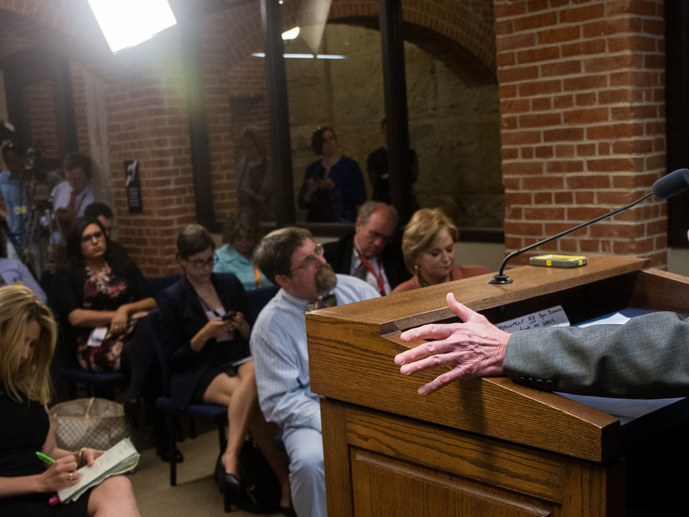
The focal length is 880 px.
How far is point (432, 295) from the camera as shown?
1.68 meters

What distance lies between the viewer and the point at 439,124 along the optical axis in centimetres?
497

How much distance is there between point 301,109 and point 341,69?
1.53 ft

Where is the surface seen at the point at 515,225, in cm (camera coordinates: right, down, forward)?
(82, -16, 423)

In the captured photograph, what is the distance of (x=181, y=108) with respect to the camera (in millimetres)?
6550

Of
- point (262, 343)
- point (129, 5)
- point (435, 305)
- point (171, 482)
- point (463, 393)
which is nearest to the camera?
point (463, 393)

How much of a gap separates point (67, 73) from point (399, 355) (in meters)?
7.68

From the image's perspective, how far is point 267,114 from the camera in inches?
246

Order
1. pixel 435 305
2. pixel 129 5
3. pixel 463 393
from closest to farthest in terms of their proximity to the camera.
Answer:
pixel 463 393 → pixel 435 305 → pixel 129 5

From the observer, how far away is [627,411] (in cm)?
134

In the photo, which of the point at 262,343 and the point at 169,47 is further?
the point at 169,47

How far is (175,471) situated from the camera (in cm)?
427

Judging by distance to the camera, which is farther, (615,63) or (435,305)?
(615,63)

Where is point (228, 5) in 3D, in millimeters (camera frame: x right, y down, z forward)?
(-801, -1740, 6155)

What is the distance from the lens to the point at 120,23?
6379mm

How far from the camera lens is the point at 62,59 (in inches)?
326

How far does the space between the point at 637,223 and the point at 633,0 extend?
92cm

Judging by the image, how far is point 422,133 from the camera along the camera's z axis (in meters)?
5.06

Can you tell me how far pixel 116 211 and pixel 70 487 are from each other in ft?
15.6

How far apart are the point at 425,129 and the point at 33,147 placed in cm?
363

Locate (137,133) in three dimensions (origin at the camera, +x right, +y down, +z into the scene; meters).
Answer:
(-1.57, -0.94, 6.70)

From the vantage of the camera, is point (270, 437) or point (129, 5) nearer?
point (270, 437)

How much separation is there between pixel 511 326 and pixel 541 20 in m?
2.67
